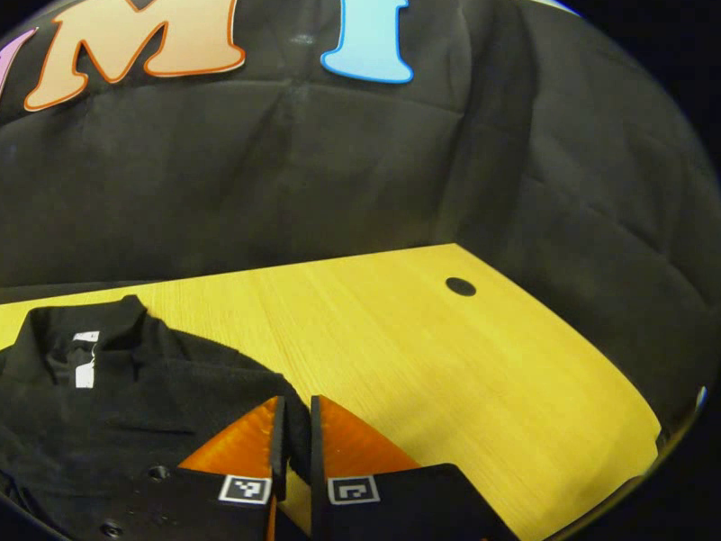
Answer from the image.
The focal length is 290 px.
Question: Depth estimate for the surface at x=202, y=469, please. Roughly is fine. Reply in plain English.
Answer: Seen from the camera, the surface at x=202, y=469 lies at a depth of 6 cm.

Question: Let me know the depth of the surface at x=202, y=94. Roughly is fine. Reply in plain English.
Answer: The surface at x=202, y=94 lies at roughly 27 cm from the camera.

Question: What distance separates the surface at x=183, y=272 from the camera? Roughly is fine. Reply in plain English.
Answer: Measured from the camera, the surface at x=183, y=272 is 38 cm away.

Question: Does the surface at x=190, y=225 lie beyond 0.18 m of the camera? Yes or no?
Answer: yes

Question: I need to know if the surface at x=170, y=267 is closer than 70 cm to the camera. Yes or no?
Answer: yes

